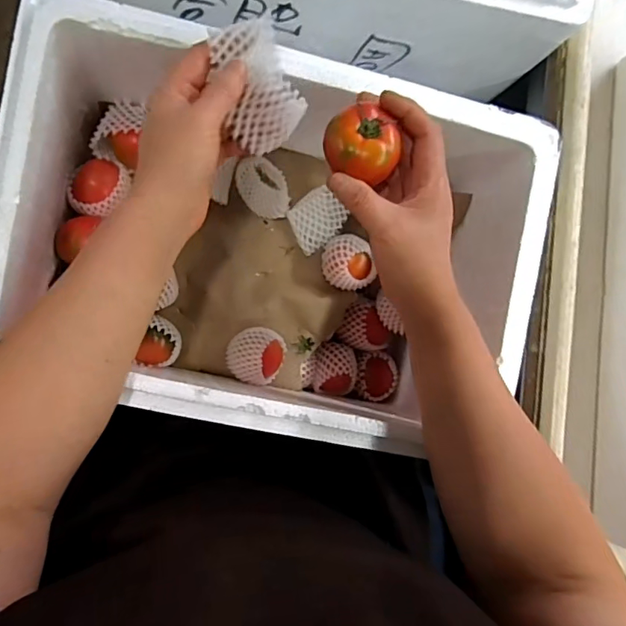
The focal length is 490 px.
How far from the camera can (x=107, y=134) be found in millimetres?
450

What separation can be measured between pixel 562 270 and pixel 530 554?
25.9 cm

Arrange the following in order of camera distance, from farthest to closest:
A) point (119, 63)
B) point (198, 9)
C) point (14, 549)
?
point (198, 9)
point (119, 63)
point (14, 549)

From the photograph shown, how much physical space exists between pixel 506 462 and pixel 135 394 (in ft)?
0.901

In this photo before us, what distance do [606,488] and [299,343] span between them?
1.030 ft

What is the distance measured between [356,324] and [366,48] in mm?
280

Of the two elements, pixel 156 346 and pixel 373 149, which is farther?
pixel 156 346

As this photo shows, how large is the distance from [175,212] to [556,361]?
14.60 inches

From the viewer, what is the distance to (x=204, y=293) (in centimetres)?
51.0

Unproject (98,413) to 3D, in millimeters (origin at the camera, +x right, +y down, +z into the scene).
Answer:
(-148, 69, 315)

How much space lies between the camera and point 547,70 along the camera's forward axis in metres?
0.547

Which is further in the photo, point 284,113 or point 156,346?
point 156,346

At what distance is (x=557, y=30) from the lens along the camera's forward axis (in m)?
0.480

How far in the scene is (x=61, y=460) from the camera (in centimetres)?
29.0

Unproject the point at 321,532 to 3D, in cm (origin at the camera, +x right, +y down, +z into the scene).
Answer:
(0.3, 13.1, 28.5)

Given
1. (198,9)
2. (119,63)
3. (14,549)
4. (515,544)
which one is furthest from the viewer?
(198,9)

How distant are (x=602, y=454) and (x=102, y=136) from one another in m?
0.557

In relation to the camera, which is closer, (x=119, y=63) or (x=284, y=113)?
(x=284, y=113)

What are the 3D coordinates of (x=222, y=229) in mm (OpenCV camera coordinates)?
(-99, -87, 514)

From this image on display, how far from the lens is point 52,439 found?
0.279m

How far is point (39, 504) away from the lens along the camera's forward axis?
0.909ft

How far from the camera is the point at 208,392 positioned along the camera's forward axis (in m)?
0.367

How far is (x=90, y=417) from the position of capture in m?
0.308
